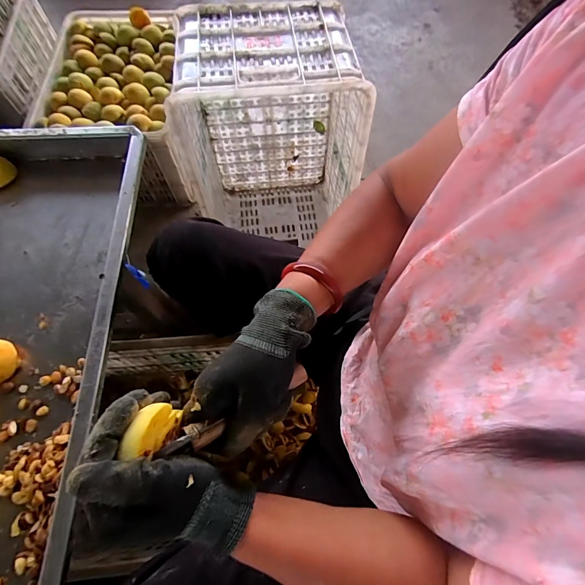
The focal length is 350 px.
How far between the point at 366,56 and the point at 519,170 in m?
1.479

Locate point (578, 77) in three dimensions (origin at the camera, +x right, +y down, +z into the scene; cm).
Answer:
(15.6, -11.7, 18.9)

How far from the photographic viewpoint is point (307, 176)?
3.576 feet

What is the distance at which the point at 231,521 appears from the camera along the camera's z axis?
250 mm

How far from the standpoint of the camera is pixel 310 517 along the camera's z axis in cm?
27.6

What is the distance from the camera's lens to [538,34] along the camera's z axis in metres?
0.216

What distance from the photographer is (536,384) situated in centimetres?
19.8

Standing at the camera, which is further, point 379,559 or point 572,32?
point 379,559

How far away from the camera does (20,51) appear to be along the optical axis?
108.3 cm

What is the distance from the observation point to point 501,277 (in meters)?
0.236

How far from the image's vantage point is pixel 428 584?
10.10 inches

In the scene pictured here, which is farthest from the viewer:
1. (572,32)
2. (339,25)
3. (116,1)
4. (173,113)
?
(116,1)

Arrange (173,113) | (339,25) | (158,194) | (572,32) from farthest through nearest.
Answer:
(158,194)
(339,25)
(173,113)
(572,32)

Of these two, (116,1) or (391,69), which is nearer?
(391,69)

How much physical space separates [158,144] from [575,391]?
3.188ft

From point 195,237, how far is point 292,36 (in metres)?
0.455

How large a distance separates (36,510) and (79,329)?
231mm

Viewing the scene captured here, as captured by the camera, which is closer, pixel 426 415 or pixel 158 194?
pixel 426 415

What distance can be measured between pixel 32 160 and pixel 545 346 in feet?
2.701

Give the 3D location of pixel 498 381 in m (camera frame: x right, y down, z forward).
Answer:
(0.136, 0.058, 0.224)

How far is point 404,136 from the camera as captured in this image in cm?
123.2

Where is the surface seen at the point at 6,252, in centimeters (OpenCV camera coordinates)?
(-46.2, -6.5, 59.7)

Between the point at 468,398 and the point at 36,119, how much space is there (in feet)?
3.640
